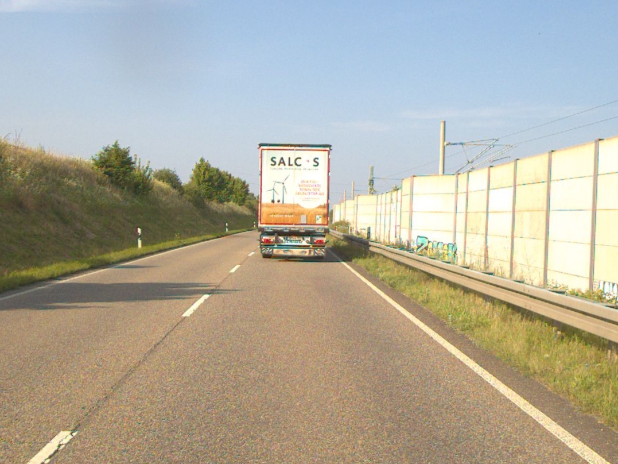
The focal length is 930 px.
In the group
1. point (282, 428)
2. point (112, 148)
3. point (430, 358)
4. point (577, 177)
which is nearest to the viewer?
point (282, 428)

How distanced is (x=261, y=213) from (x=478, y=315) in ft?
62.1

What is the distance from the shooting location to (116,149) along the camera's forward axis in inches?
2776

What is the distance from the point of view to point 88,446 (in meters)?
6.27

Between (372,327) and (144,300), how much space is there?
18.2 feet

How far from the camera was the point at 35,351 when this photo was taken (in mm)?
10671

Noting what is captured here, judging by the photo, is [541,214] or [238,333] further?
[541,214]

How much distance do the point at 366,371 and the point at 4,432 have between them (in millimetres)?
4020

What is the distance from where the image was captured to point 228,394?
8.25 meters

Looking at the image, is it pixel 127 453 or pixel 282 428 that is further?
pixel 282 428

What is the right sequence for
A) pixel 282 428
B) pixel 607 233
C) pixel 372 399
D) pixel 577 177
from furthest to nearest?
1. pixel 577 177
2. pixel 607 233
3. pixel 372 399
4. pixel 282 428

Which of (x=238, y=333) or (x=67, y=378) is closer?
(x=67, y=378)

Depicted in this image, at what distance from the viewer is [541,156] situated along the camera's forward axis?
34487 mm

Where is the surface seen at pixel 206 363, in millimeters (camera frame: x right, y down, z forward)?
(-1110, 1346, 10016)

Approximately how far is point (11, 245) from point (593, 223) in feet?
61.7

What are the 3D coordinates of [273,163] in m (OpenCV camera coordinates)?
(-1.24, -2.29, 32.34)

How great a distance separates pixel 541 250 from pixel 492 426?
27.8 meters

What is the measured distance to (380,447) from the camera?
6.27 meters

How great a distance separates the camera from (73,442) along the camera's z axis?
6.38 m

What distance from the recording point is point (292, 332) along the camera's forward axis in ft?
41.3

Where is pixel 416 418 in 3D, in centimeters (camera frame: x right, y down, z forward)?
(85, 140, 735)

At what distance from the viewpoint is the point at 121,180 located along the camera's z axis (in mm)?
70473

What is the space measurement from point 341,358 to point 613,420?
3.83 metres
